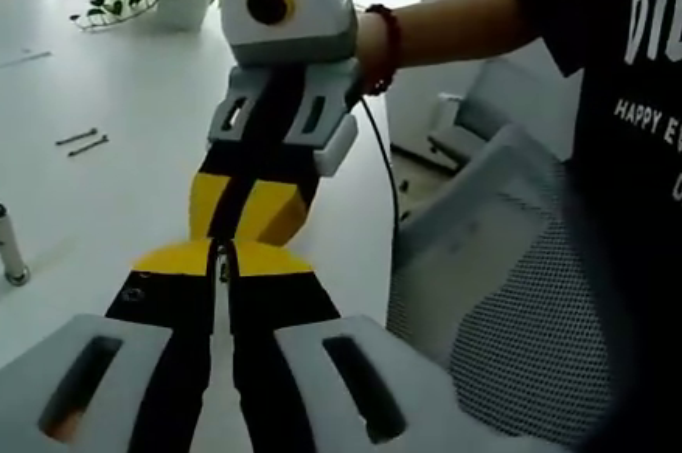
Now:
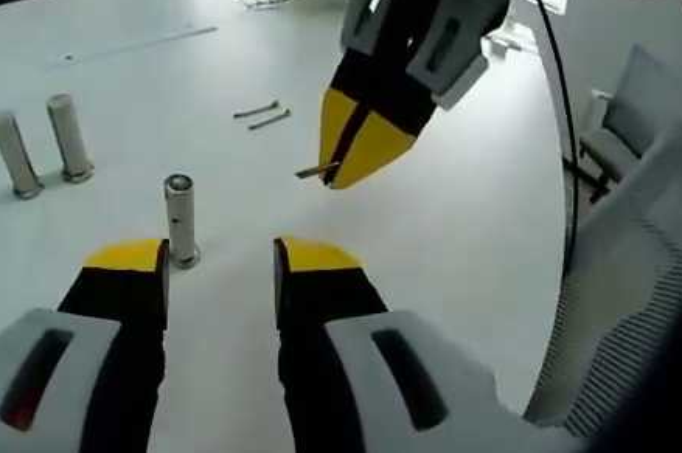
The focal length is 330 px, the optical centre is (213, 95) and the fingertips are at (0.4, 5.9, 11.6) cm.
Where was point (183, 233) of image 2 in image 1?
[10, 254]
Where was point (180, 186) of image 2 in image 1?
out of view
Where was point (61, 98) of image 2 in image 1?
out of view
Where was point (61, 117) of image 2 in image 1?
out of view
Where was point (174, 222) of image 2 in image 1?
[1, 245]
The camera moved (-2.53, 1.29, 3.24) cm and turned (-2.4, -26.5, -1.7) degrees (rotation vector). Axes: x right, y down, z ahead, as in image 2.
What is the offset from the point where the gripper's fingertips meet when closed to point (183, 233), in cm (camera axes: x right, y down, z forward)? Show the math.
Match in image 1: (10, 254)
Lens distortion: too large to triangulate
Depth ≈ 15.6 cm
Right of the camera ≈ -1.5 cm
Down from the camera ≈ 7.0 cm
Offset = (right, down, depth) - fingertips = (-1.5, 7.0, 15.6) - (0.4, 5.9, 11.6) = (-1.9, 1.1, 4.0) cm
Would the fingertips close on that exact spot? no
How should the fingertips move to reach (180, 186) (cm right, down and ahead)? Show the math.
Match in image 1: out of view, so can't triangulate
Depth ≈ 14.5 cm
Right of the camera ≈ -1.5 cm
Down from the camera ≈ 4.2 cm
Offset = (right, down, depth) - fingertips = (-1.5, 4.2, 14.5) - (0.4, 5.9, 11.6) = (-1.9, -1.7, 2.9) cm
Would the fingertips close on that exact spot? no
